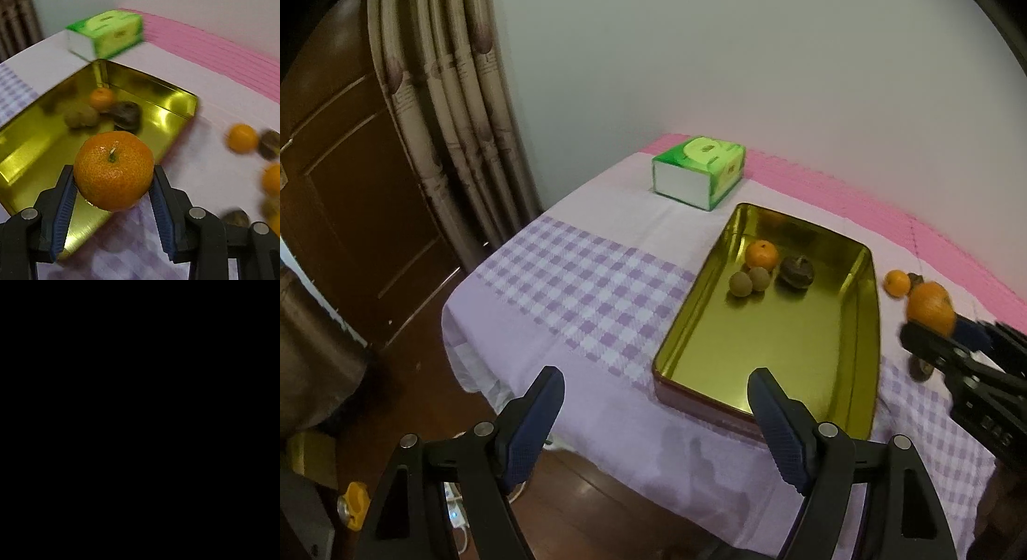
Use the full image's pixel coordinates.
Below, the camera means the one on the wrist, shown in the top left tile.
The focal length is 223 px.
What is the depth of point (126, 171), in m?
0.106
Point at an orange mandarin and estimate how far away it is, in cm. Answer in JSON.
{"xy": [113, 170], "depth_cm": 10.6}
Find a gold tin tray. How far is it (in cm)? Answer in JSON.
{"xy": [6, 158], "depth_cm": 30.2}
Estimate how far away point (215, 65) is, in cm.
42.5
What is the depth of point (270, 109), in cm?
32.4
